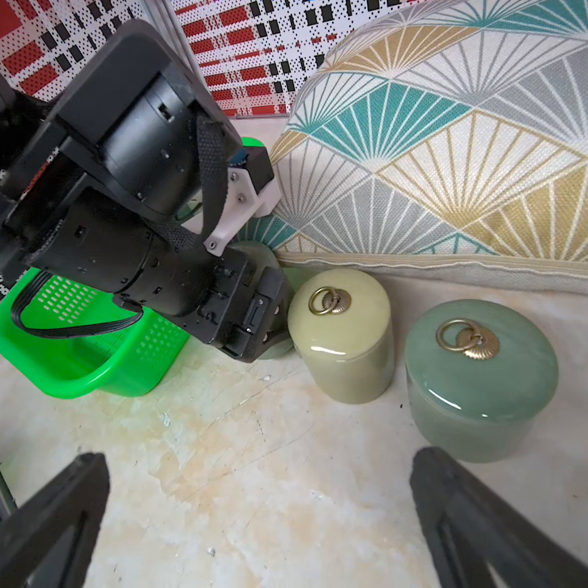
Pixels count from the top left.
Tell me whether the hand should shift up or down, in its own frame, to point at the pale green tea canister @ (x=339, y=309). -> Down.
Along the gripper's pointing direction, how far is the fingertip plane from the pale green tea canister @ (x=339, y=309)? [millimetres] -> About 153 millimetres.
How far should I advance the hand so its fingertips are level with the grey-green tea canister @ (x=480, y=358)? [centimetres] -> About 9.5 centimetres.
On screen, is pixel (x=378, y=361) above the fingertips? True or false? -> True.
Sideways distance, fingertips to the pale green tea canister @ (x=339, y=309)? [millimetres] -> Right 63 millimetres.
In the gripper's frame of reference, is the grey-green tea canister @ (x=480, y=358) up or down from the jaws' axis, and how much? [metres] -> Down 0.033 metres.
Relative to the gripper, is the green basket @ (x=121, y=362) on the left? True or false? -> True.
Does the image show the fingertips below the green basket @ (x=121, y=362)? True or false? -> True.
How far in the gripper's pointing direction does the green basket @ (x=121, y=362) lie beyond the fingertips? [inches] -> About 6.9 inches.
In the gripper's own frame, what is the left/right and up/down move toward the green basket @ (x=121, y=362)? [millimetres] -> Left 123 millimetres and down 101 millimetres.
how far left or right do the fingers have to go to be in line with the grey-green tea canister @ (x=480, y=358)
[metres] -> Right 0.133 metres.
